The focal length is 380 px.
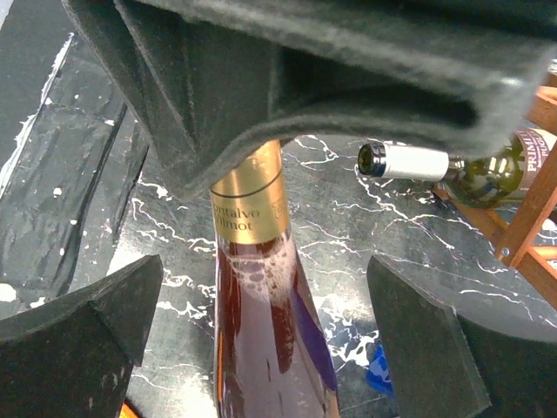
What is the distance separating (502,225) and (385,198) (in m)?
0.109

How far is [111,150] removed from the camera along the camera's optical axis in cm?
34.0

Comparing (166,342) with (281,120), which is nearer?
(281,120)

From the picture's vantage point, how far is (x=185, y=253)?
1.099 feet

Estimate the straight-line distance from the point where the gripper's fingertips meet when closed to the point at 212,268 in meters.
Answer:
0.200

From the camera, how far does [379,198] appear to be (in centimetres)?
39.5

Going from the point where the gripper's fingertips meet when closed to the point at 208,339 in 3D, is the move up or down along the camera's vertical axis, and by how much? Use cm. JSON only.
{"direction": "down", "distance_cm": 9.3}

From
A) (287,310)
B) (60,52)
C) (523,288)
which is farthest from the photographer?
(523,288)

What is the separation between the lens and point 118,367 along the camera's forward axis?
105 millimetres

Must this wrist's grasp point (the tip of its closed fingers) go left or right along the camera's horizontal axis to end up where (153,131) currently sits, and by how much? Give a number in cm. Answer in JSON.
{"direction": "left", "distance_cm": 3.4}

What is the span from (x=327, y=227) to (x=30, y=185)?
270 mm

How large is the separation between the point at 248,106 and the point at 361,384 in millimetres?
338

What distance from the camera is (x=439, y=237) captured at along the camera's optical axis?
0.405 metres

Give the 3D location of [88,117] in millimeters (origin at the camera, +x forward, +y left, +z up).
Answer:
(338, 174, 83)

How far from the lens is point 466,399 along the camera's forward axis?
0.250 feet

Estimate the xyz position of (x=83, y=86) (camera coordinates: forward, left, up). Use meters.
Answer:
(0.343, 0.180, 0.113)

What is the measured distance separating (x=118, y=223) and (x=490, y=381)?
1.041 feet

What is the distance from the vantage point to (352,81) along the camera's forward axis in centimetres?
6.2

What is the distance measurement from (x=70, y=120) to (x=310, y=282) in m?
0.265

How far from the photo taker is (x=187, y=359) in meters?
0.318

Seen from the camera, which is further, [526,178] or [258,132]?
[526,178]

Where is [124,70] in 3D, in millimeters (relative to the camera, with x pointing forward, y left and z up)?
(104, 43, 38)

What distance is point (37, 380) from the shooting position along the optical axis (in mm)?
69

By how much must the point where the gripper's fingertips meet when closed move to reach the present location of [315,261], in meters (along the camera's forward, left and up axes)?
(0.215, -0.041, -0.030)

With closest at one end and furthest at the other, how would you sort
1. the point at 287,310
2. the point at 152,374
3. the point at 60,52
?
the point at 287,310, the point at 152,374, the point at 60,52

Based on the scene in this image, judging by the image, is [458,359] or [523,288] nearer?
[458,359]

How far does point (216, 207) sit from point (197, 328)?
220 millimetres
